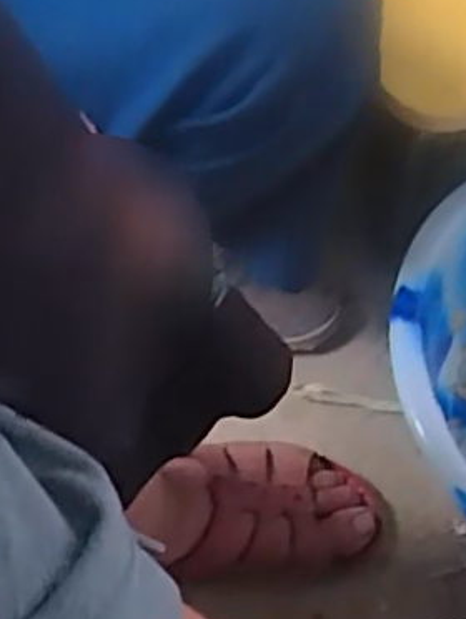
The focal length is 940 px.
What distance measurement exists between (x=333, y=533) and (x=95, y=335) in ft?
0.88

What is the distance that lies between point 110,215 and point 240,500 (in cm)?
27.5

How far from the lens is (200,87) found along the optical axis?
43.8 centimetres

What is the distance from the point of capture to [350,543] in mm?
648

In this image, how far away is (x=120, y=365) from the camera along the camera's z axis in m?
0.48

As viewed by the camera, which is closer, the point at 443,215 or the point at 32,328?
the point at 32,328

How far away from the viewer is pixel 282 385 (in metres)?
0.49

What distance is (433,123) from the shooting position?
52.5 cm

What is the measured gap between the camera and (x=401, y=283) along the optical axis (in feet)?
2.06

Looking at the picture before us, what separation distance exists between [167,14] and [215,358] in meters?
0.17

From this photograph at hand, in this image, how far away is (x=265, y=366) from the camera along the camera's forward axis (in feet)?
1.58

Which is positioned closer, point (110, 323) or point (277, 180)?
point (110, 323)

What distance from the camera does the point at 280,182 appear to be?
21.04 inches

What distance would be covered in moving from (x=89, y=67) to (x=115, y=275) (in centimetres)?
10.5

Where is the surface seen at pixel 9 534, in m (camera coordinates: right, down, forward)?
(-0.058, 0.059, 0.248)

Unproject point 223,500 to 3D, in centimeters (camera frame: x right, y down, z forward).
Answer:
(-0.6, 12.7, 62.5)

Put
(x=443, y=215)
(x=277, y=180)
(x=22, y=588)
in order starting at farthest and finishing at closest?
1. (x=443, y=215)
2. (x=277, y=180)
3. (x=22, y=588)

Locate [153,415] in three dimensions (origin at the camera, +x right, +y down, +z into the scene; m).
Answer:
(-0.042, 0.056, 0.500)

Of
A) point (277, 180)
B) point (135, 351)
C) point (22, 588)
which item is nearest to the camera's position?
point (22, 588)

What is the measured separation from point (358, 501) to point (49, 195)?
14.42 inches

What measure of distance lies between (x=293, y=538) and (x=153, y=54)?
1.124ft

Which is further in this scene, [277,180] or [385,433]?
[385,433]

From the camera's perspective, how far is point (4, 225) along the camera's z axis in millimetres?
418
